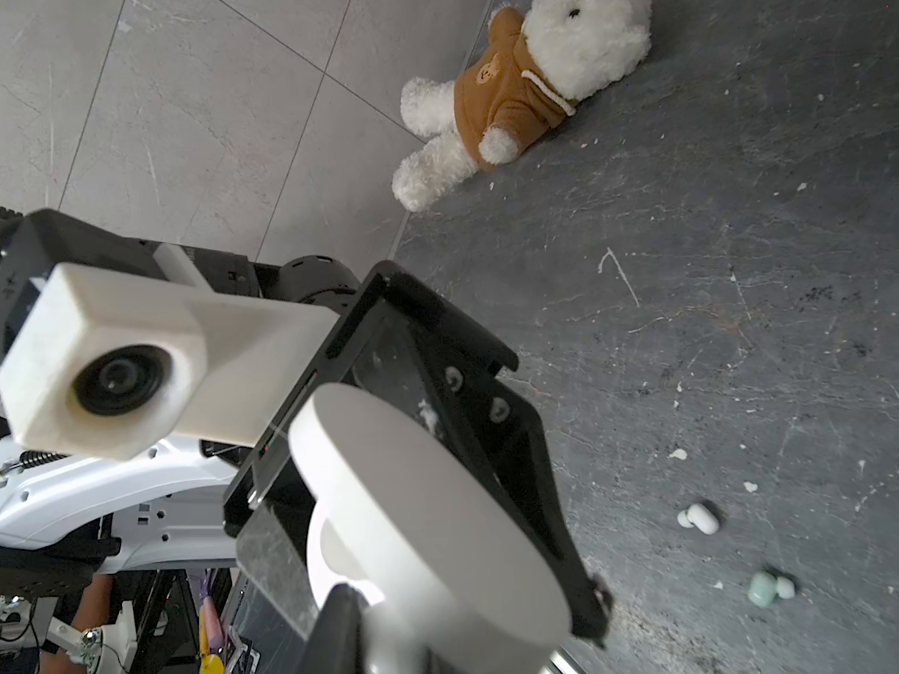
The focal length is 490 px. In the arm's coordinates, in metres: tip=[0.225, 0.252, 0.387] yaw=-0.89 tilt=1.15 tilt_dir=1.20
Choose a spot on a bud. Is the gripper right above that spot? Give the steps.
Bud: pixel (391, 655)
Where the gripper would land: (817, 586)
Error right in the image ≈ 0.014 m, after correcting for the viewing angle (in raw pixels, the point is left of the landing spot)
Error up in the image ≈ -0.005 m
Image right, in the arm's axes = (cos(yaw), sin(yaw)) = (cos(-0.89), sin(-0.89)) = (0.629, -0.777)
Image up, in the arm's axes = (-sin(yaw), cos(yaw)) = (0.777, 0.629)
Move = error right × image right + error up × image up = 0.014 × (0.629, -0.777) + (-0.005) × (0.777, 0.629) = (0.005, -0.014) m
New position = tip + move = (0.225, 0.252) + (0.005, -0.014) = (0.230, 0.238) m
Distance to move = √(0.005² + (-0.014)²) = 0.015 m
Lined up (within 0.02 m)? 0.015 < 0.02, so yes
